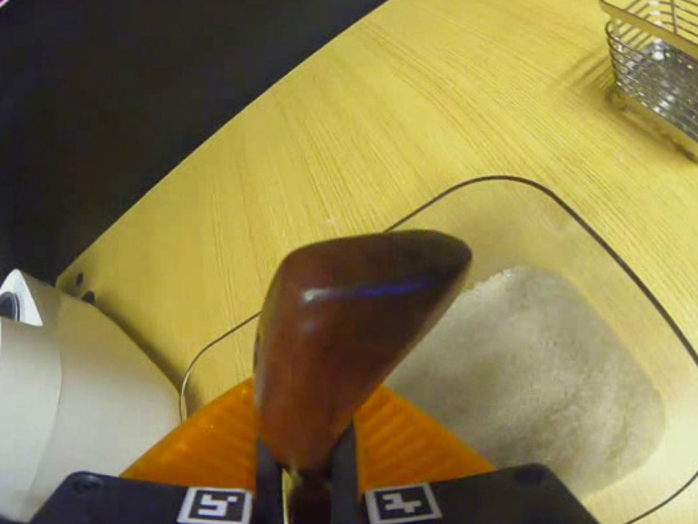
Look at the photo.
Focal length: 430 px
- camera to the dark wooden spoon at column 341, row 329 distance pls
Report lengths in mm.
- Around 71 mm
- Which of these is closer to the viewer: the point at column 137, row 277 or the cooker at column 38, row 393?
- The cooker at column 38, row 393
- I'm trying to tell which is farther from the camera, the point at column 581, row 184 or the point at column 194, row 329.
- The point at column 194, row 329
